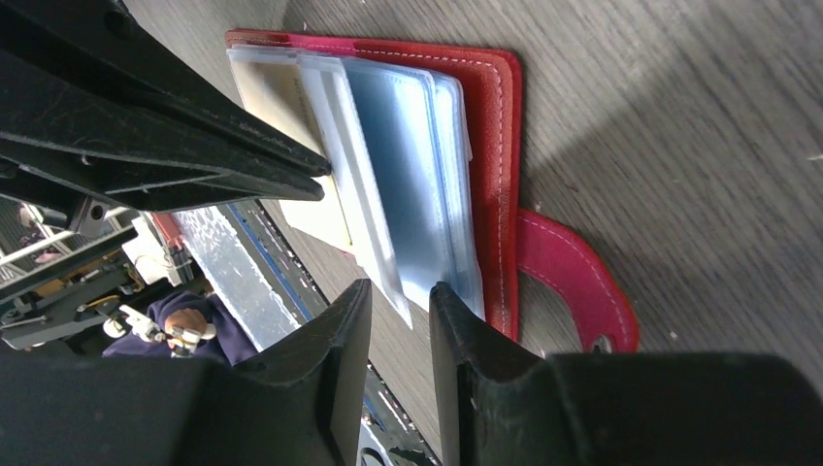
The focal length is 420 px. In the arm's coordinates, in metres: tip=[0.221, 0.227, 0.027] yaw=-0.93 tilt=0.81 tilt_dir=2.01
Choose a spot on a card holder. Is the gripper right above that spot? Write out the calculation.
Card holder: at (497, 165)
Where the gripper would land: (414, 277)
Error right in the picture ≈ 0.023 m
Error up in the picture ≈ 0.055 m
Picture right, in the arm's axes = (cos(yaw), sin(yaw)) = (cos(-0.93), sin(-0.93)) = (0.598, -0.802)
Picture up, in the arm's axes = (-sin(yaw), cos(yaw)) = (0.802, 0.598)
Move = error right × picture right + error up × picture up = 0.023 × (0.598, -0.802) + 0.055 × (0.802, 0.598) = (0.058, 0.014) m
Goal = tip + move = (0.221, 0.227) + (0.058, 0.014) = (0.279, 0.241) m
Distance to move = √(0.058² + 0.014²) = 0.060 m
Lined up (within 0.02 m)? 0.060 ≥ 0.02, so no
